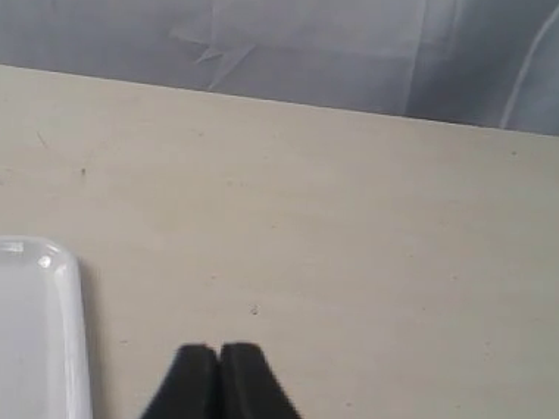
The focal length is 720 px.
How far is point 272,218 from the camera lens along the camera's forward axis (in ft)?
1.665

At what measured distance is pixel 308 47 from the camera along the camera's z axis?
77.6 centimetres

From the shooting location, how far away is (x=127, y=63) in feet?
2.579

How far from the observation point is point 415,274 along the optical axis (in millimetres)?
477

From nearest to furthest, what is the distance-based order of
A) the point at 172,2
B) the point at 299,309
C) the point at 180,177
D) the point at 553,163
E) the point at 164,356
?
the point at 164,356
the point at 299,309
the point at 180,177
the point at 553,163
the point at 172,2

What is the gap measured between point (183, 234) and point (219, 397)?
379 millimetres

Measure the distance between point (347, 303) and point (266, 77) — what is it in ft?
1.349

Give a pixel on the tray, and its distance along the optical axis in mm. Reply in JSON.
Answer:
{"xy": [71, 366], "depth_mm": 348}

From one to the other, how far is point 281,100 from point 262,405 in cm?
72.9

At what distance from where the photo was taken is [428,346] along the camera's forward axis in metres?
0.419

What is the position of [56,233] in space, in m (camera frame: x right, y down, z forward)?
(-0.141, 0.015, 0.449)

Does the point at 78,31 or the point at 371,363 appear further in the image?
the point at 78,31

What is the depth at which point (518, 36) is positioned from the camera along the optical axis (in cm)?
77.8

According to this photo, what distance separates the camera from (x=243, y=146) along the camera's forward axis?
59.4 cm

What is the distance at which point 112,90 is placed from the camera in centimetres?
64.9

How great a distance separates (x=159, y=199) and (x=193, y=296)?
10.7 cm

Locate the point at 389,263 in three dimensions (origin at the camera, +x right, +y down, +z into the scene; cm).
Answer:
(7.2, 3.6, 48.4)

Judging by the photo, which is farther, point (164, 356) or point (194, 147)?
point (194, 147)
